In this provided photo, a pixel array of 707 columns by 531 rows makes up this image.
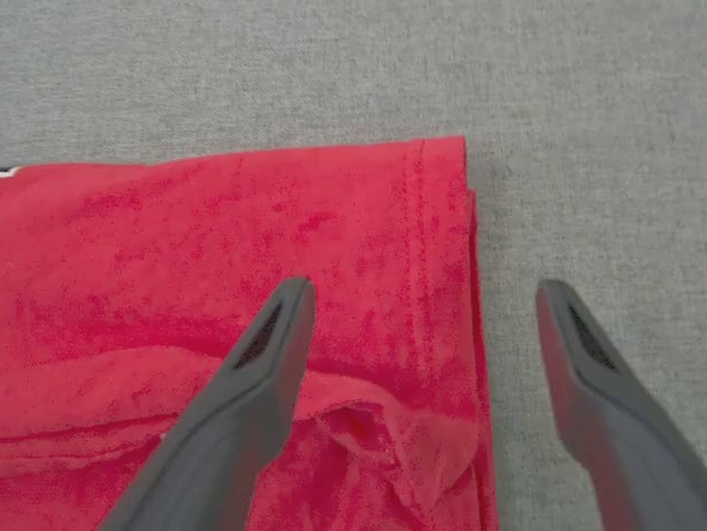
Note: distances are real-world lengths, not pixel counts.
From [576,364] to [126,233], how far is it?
14.3 cm

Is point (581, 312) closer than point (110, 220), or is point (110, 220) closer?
point (581, 312)

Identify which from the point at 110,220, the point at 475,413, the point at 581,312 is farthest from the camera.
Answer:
the point at 110,220

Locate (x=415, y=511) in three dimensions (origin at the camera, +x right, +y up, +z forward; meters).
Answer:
(0.016, -0.062, 0.141)

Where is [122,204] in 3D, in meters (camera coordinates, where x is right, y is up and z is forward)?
(-0.069, 0.018, 0.181)

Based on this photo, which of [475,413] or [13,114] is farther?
[13,114]

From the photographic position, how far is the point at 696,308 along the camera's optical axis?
0.151m

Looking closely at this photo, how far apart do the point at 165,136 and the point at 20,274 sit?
6.1 centimetres

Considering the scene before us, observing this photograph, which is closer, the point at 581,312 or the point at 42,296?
the point at 581,312

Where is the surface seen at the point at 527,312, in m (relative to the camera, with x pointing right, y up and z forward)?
(0.051, -0.014, 0.160)

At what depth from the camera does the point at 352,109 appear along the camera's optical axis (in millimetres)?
188

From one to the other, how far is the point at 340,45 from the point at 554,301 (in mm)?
137

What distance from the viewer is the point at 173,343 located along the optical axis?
16.9 cm

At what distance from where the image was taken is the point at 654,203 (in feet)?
0.530

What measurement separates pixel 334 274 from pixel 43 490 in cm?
9.9

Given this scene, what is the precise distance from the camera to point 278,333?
0.094m

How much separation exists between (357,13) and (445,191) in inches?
3.33

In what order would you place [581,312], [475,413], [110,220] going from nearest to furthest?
[581,312] < [475,413] < [110,220]

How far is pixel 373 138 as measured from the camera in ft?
0.598

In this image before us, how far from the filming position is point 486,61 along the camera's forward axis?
0.186 metres

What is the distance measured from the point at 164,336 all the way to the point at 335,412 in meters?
0.058

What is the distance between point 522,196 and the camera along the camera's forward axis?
170mm

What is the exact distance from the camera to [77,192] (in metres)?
0.183
